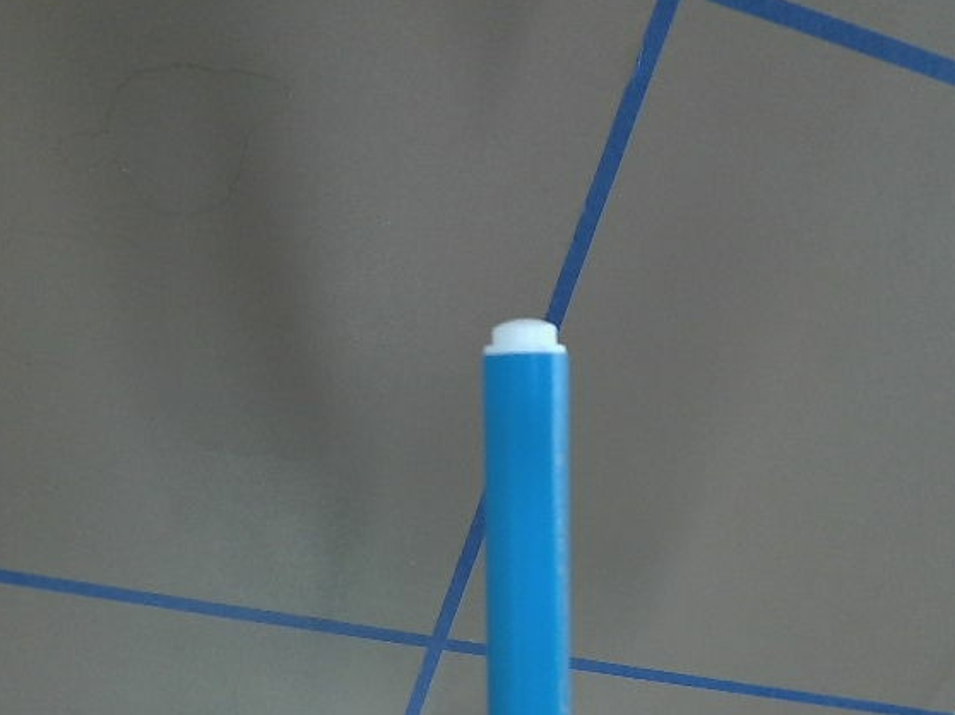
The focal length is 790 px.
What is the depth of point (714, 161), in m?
0.386
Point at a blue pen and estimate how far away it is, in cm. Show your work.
Position in the image: (524, 356)
Endpoints: (486, 560), (566, 559)
Size in the image = √((566 - 486)² + (560 - 559)²) = 80 px
Actual size ≈ 1.4 cm
Depth = focal length · actual size / size in the image = 790 · 1.4 / 80 = 13.8 cm
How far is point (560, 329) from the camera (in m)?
0.418
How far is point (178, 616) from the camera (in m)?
0.479
